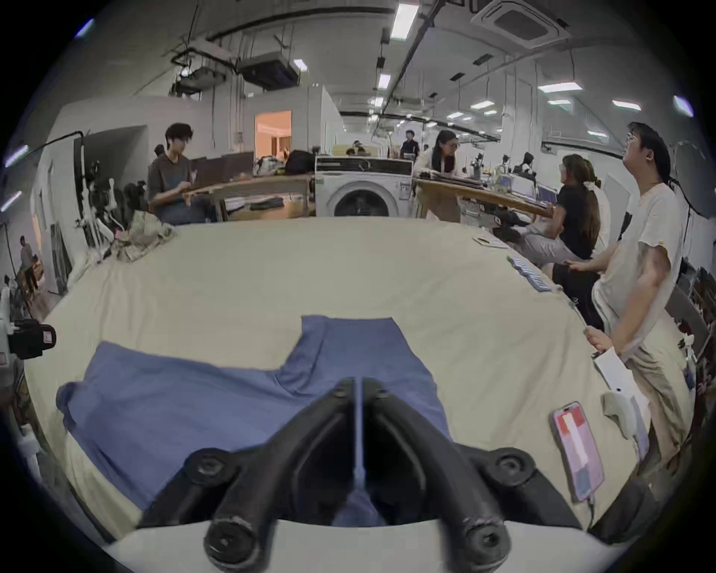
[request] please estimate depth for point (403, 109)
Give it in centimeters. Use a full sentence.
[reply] The distance between the lens and point (403, 109) is 559.9 cm.
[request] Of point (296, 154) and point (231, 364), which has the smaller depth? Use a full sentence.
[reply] The nearer to the camera, of point (296, 154) and point (231, 364), is point (231, 364).
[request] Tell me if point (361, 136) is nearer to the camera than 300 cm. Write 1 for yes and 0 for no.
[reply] 0
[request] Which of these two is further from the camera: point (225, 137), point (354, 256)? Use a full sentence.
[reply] Of point (225, 137) and point (354, 256), the camera is farther from point (225, 137).
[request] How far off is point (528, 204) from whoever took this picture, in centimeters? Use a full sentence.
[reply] The depth of point (528, 204) is 111.2 cm.
